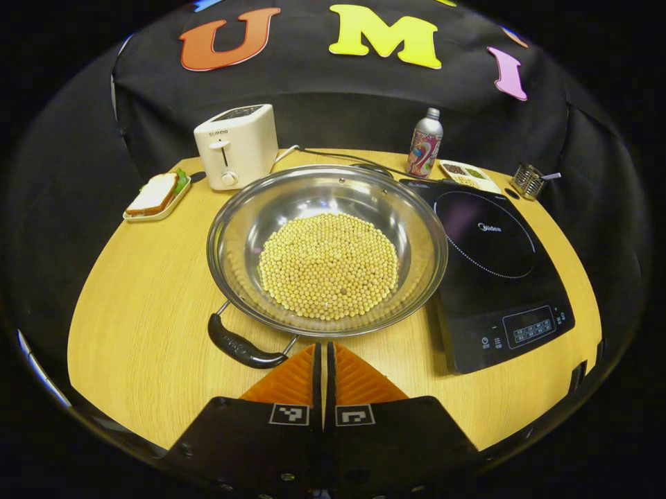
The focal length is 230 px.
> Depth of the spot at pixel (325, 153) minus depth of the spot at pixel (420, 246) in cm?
25.8
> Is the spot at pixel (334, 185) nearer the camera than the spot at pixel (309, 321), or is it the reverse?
spot at pixel (309, 321)
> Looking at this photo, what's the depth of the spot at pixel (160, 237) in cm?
29.2
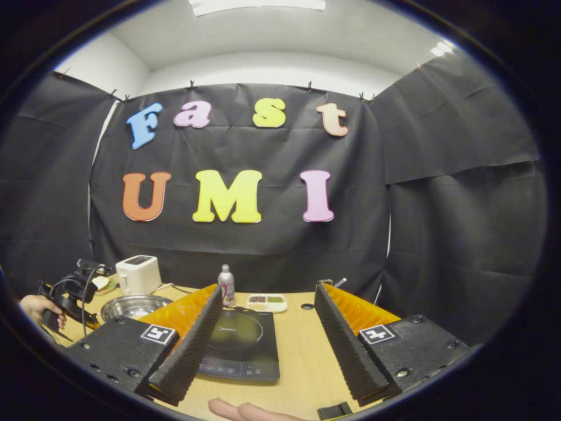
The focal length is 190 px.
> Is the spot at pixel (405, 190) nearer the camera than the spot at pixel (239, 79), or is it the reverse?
spot at pixel (405, 190)
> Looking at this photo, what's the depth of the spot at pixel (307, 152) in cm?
102.6
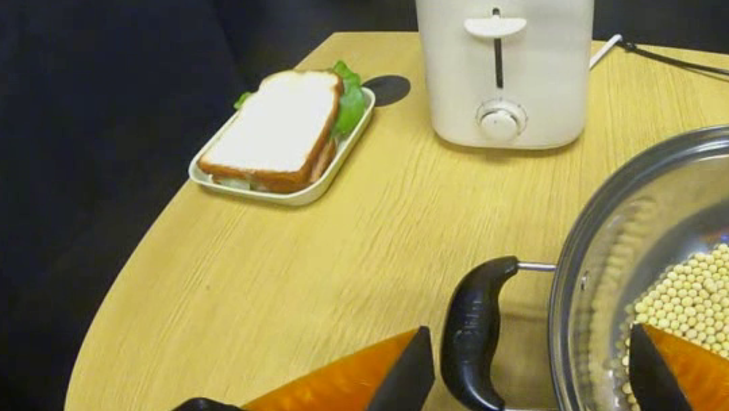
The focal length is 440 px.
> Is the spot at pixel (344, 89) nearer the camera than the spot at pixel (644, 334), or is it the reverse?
spot at pixel (644, 334)
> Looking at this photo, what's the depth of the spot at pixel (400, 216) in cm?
27.9
